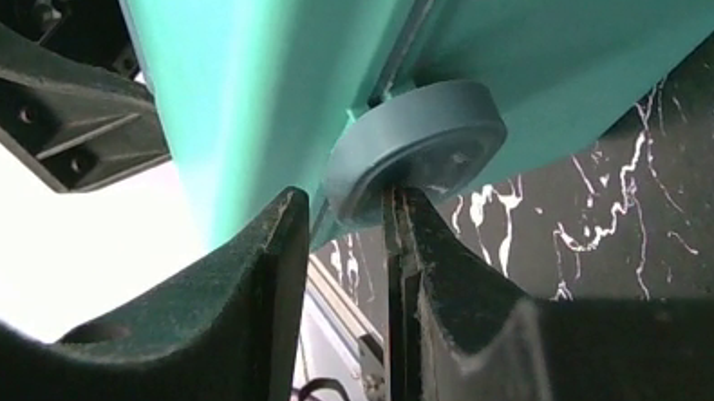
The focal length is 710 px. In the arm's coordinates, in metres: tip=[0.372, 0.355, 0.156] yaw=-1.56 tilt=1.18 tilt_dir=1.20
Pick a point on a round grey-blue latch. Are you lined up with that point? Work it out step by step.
Round grey-blue latch: pixel (427, 138)
Spot straight below the gripper: (353, 194)
Offset right in the image ≈ 0.011 m
Offset up in the image ≈ 0.019 m
Image right, in the arm's axes = (cos(yaw), sin(yaw)) = (cos(-1.56), sin(-1.56)) = (0.011, -1.000)
Image up, in the arm's axes = (-sin(yaw), cos(yaw)) = (1.000, 0.011)
Move = offset right × image right + offset up × image up = 0.011 × (0.011, -1.000) + 0.019 × (1.000, 0.011) = (0.019, -0.011) m
Target = tip + move = (0.372, 0.355) + (0.019, -0.011) = (0.391, 0.344) m
Length of the move = √(0.019² + (-0.011)²) = 0.022 m
Lined up (within 0.02 m)? 0.022 ≥ 0.02, so no
